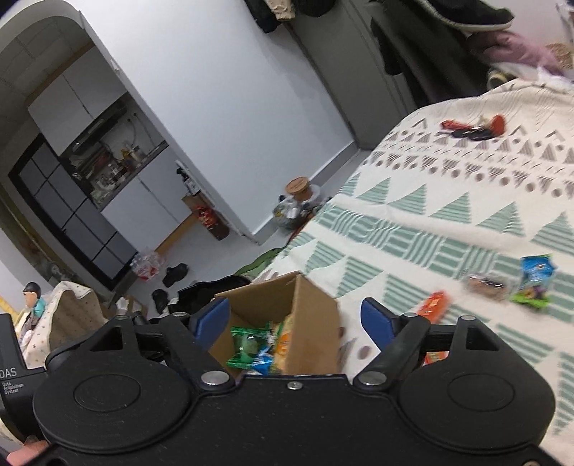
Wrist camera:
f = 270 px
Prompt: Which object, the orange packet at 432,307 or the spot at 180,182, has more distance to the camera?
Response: The spot at 180,182.

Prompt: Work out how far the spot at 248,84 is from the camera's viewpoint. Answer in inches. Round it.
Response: 48 in.

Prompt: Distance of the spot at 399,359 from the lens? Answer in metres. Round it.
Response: 0.06 m.

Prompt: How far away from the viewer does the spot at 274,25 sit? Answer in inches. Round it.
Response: 43 in.

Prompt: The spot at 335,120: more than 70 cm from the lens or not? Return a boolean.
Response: True

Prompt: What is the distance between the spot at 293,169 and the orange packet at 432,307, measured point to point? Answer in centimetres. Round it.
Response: 134 cm.

